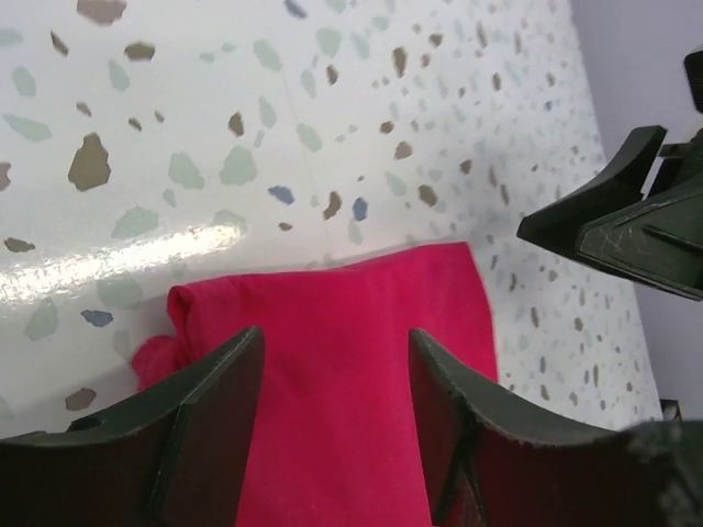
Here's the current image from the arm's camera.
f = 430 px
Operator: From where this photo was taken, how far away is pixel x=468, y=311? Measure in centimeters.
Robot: 29.8 cm.
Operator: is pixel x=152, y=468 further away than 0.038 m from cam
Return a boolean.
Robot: True
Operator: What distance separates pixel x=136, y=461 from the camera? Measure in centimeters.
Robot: 6.1 cm.
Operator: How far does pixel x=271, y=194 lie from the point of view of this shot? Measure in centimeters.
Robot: 23.1 cm.
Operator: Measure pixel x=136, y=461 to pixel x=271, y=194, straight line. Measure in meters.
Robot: 0.183 m.
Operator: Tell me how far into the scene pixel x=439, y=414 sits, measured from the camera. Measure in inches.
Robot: 3.8 in.
